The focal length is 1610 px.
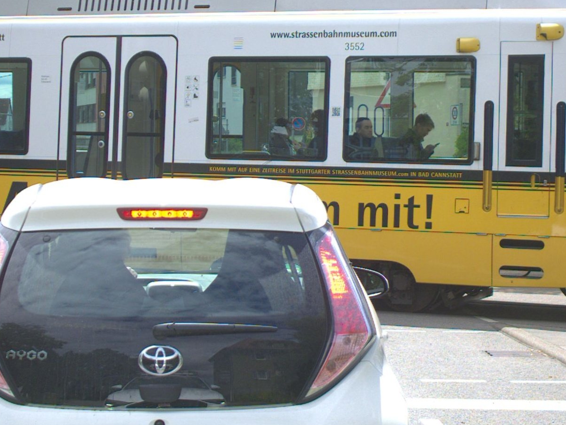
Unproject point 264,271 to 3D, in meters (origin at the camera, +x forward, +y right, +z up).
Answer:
(5.16, -0.06, -0.19)

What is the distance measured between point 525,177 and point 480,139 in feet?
2.07

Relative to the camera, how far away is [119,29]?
1912cm

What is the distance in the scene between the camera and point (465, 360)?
536 inches

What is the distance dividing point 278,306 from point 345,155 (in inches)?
518

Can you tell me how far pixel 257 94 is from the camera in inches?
833

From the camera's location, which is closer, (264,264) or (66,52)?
(264,264)

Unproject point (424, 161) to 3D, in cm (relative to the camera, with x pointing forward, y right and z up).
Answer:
(1769, 156, 56)

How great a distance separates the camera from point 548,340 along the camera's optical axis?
15051 millimetres

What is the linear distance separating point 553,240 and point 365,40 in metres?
3.05

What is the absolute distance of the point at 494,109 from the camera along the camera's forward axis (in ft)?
62.4

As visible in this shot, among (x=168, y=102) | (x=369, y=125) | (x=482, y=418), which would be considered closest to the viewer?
(x=482, y=418)

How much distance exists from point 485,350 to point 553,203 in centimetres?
325

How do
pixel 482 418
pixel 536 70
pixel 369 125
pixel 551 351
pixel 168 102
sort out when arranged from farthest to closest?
pixel 369 125, pixel 168 102, pixel 536 70, pixel 551 351, pixel 482 418

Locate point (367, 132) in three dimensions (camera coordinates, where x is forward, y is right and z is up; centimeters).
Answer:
(2036, 107, 101)

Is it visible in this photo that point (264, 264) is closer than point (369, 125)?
Yes

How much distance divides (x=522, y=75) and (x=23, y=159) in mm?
6230

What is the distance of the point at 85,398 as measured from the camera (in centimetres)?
496

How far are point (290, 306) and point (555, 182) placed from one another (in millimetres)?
12594

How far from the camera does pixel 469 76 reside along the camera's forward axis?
1754 centimetres

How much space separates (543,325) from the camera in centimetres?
1712

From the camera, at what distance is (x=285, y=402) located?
4.92m

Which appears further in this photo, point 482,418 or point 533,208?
point 533,208
